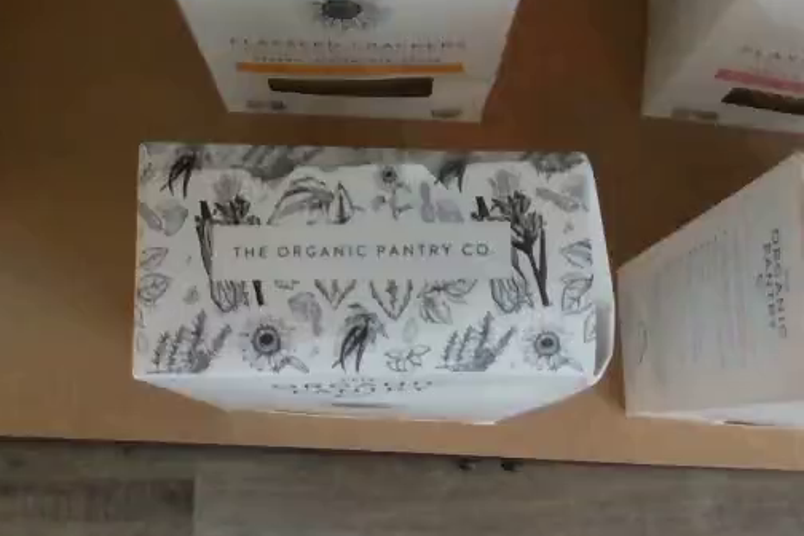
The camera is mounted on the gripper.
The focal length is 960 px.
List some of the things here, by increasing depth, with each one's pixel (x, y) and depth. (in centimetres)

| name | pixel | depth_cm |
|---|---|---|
| white patterned cracker box | [474, 287] | 24.3 |
| white food box | [712, 313] | 31.1 |

